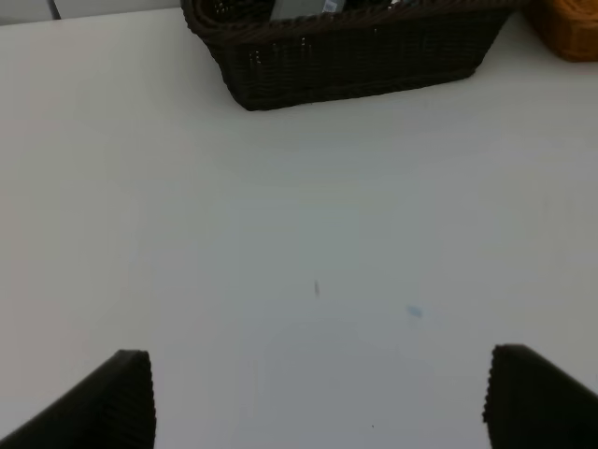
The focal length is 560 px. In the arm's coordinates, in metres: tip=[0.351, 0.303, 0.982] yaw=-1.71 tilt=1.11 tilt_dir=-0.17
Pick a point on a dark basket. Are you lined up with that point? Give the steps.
Dark basket: at (355, 56)
Spot straight below the gripper: below the image
Gap right in the image ≈ 0.056 m
Gap up in the image ≈ 0.397 m
Image right, in the arm's axes = (cos(yaw), sin(yaw)) = (cos(-1.71), sin(-1.71)) = (-0.139, -0.990)
Image up, in the arm's axes = (-sin(yaw), cos(yaw)) = (0.990, -0.139)
Move = gap right · image right + gap up · image up = 0.056 · (-0.139, -0.990) + 0.397 · (0.990, -0.139) = (0.385, -0.111) m
Target = tip + move = (0.351, 0.303) + (0.385, -0.111) = (0.736, 0.192) m
Distance to move = √(0.385² + (-0.111)²) = 0.401 m
Lined up (within 0.02 m)? 0.401 ≥ 0.02, so no
